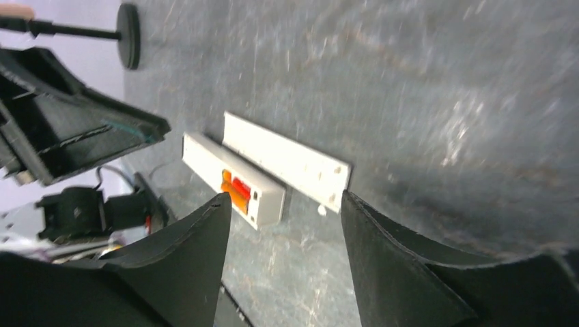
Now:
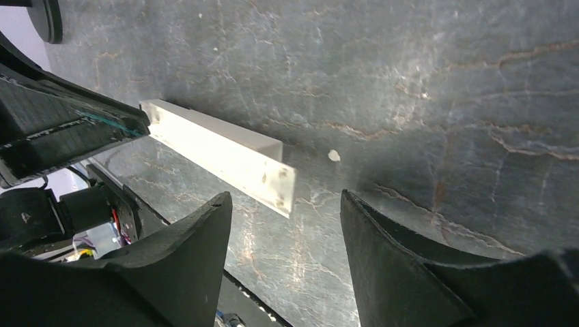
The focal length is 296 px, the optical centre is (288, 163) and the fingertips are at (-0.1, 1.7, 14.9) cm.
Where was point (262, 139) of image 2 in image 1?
[268, 185]
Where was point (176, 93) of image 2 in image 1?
[213, 131]
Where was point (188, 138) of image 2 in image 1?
[212, 170]
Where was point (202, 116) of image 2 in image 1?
[228, 153]
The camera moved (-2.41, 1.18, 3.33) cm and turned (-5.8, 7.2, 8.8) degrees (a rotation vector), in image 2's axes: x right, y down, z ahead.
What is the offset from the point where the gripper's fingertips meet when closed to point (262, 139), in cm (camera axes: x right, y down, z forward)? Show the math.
Same point in image 1: (268, 185)
Lens distortion: small
Corrected for the turn = (268, 185) rotated by (5.8, -7.2, -8.8) degrees = (232, 161)
Disparity in x = 232 - 262 = -30 px
Pixels from centre = 232 - 288 = -56 px
Depth = (focal length × move right - pixels from centre × move ahead) / disparity = (296 × (-2.41) - (-56) × 3.33) / (-30) = (-713.36 - (-186.48)) / (-30) = -526.88 / (-30) = 17.6 cm
Right of the camera = (x - centre x) × depth / focal length = (262 - 288) × 17.6 / 296 = -1.5 cm
Down from the camera = (y - centre y) × depth / focal length = (139 - 163) × 17.6 / 296 = -1.4 cm
Offset = (right, down, depth) - fingertips = (-1.5, -1.4, 17.6) - (-0.1, 1.7, 14.9) = (-1.4, -3.1, 2.7) cm
Between the fingers? no
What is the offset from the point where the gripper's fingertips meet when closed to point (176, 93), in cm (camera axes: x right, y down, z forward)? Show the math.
Same point in image 1: (213, 131)
Lens distortion: small
Corrected for the turn = (213, 131) rotated by (5.8, -7.2, -8.8) degrees = (164, 114)
Disparity in y = 114 - 93 = 21 px
Pixels from centre = 114 - 163 = -49 px
Depth = (focal length × move down - pixels from centre × move ahead) / disparity = (296 × 1.18 - (-49) × 3.33) / 21 = (349.28 - (-163.17)) / 21 = 512.45 / 21 = 24.4 cm
Right of the camera = (x - centre x) × depth / focal length = (176 - 288) × 24.4 / 296 = -9.2 cm
Down from the camera = (y - centre y) × depth / focal length = (93 - 163) × 24.4 / 296 = -5.8 cm
Offset = (right, down, depth) - fingertips = (-9.2, -5.8, 24.4) - (-0.1, 1.7, 14.9) = (-9.1, -7.5, 9.5) cm
Between the fingers? no
